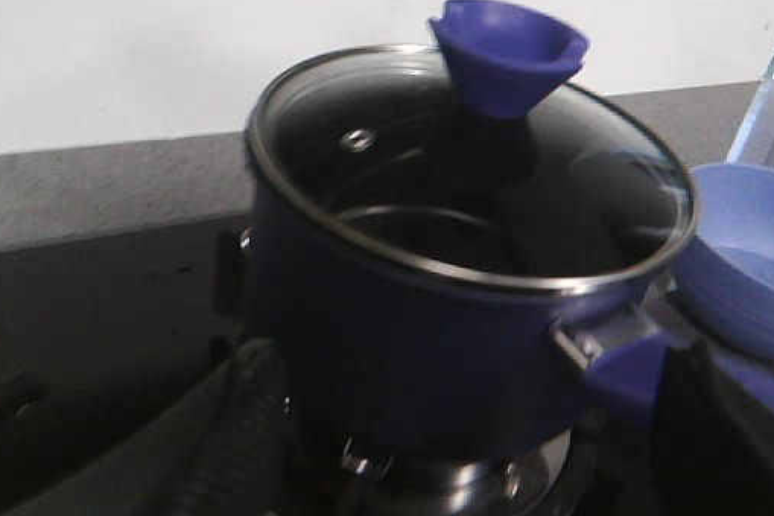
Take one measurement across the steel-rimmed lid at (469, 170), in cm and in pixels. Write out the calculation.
Real size ≈ 16.1 cm
Edge pixels: (253, 115), (691, 228)
Size in the image = √((691 - 253)² + (228 - 115)²) = 452 px
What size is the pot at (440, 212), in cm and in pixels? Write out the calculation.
Real size ≈ 15.3 cm
Edge pixels: (251, 250), (682, 245)
Size in the image = √((682 - 251)² + (250 - 245)²) = 431 px
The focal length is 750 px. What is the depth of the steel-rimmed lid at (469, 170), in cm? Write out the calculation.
Distance = focal length × real size / size in the image = 750 × 16.1 / 452 = 26.7 cm
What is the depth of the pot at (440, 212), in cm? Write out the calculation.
Distance = focal length × real size / size in the image = 750 × 15.3 / 431 = 26.6 cm
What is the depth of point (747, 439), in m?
0.087
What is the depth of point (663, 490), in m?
0.111
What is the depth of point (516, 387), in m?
0.250
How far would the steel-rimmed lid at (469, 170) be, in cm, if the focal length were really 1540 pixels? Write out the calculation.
Distance = focal length × real size / size in the image = 1540 × 16.1 / 452 = 54.9 cm
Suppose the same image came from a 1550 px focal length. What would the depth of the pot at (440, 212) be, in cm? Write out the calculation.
Distance = focal length × real size / size in the image = 1550 × 15.3 / 431 = 55.0 cm
